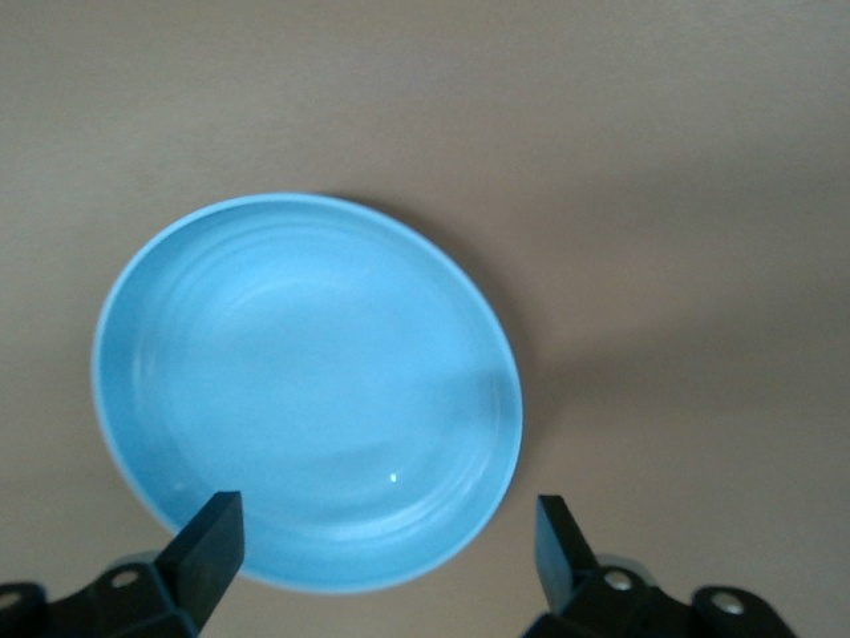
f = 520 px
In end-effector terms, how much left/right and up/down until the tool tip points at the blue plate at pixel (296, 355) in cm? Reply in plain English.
5.1 cm left and 3.4 cm up to line up with the blue plate at pixel (296, 355).
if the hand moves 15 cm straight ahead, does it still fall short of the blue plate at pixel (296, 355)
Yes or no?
No
